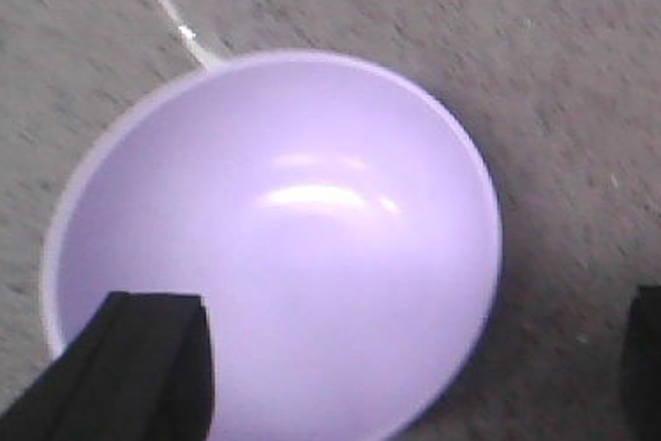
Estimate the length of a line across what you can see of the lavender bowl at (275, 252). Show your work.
Real size ≈ 12.9 cm
Opposite edges: (120, 121), (439, 390)
Size in pixels = √((439 - 120)² + (390 - 121)²) = 417 px
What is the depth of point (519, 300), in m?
0.304
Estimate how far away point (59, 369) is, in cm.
9.3
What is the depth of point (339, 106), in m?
0.294
